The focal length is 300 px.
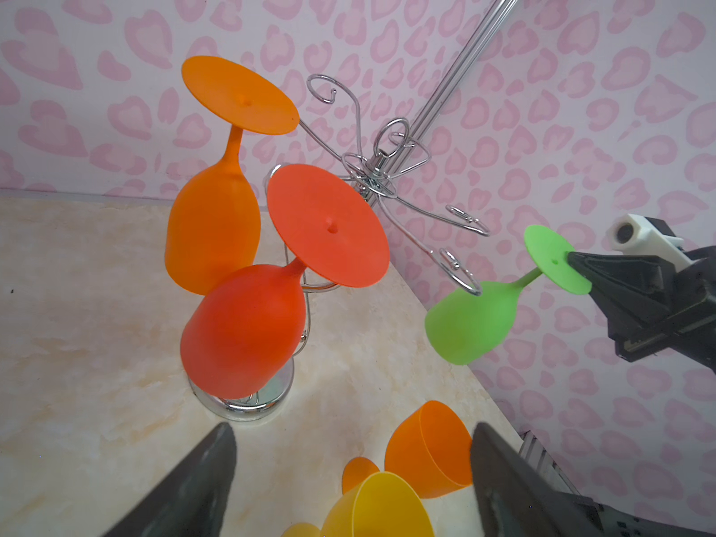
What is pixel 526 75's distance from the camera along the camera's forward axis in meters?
0.70

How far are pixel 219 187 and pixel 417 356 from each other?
1.826ft

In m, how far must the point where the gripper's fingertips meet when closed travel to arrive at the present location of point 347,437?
0.41

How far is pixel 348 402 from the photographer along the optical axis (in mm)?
494

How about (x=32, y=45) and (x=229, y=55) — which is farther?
(x=229, y=55)

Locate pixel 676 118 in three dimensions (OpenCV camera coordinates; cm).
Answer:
(58.4, -25.6, 56.8)

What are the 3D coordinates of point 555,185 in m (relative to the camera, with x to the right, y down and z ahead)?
(0.444, -0.175, 0.688)

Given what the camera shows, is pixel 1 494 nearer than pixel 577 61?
Yes

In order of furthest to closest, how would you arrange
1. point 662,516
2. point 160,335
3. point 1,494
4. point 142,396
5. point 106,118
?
1. point 662,516
2. point 106,118
3. point 160,335
4. point 142,396
5. point 1,494

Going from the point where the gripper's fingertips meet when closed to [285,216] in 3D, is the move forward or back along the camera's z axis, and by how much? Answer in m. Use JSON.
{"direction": "forward", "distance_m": 0.051}

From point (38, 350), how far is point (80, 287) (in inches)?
3.39

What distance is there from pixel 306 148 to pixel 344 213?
57.5cm

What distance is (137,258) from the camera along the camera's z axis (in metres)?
0.44

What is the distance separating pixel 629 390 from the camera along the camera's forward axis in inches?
24.89

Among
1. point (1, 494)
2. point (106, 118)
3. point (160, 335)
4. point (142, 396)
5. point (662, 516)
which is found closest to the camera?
point (1, 494)

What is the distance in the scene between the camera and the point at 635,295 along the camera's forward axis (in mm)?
265

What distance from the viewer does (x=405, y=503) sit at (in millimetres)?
271

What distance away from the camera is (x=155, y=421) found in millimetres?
330

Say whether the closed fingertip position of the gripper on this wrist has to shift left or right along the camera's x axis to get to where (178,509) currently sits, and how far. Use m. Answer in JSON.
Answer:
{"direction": "left", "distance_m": 0.035}

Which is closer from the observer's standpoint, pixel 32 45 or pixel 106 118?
pixel 32 45

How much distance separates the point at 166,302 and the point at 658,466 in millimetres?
948

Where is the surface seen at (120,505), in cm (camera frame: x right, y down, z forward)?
(-22.4, 20.9, 27.5)

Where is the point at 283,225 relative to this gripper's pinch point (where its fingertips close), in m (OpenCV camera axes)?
(-0.032, -0.070, 0.046)

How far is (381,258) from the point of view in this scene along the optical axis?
170 millimetres

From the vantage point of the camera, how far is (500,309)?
0.32 metres

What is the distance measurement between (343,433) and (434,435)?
0.481 feet

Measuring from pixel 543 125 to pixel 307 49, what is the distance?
0.54 metres
